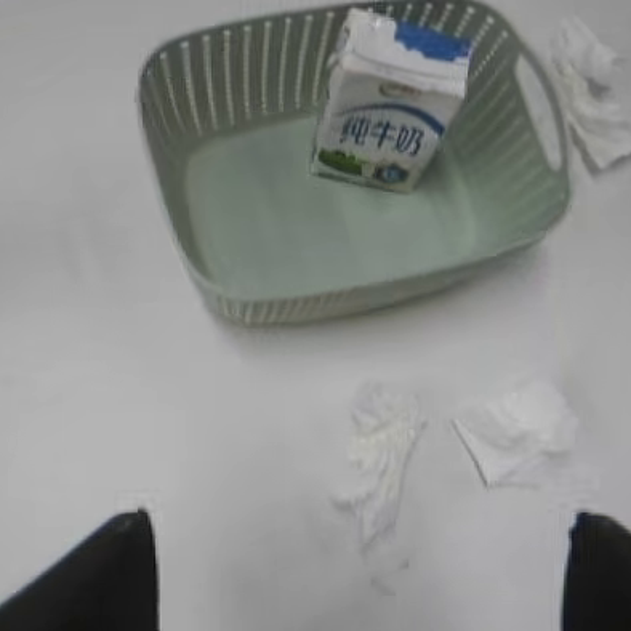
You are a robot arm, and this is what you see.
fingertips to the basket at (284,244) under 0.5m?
yes
